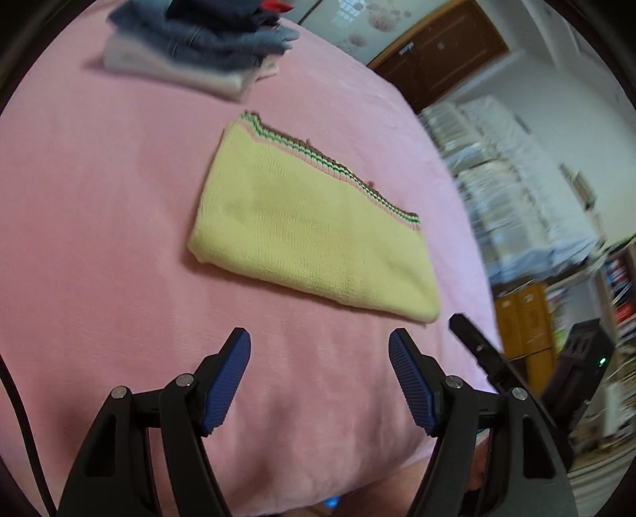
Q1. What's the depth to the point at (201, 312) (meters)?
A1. about 0.155 m

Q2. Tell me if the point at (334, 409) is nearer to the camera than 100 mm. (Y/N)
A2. N

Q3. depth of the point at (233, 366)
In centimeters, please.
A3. about 8.9 cm

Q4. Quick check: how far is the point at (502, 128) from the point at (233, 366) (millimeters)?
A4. about 1994 mm

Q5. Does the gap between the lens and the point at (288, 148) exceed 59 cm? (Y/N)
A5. N

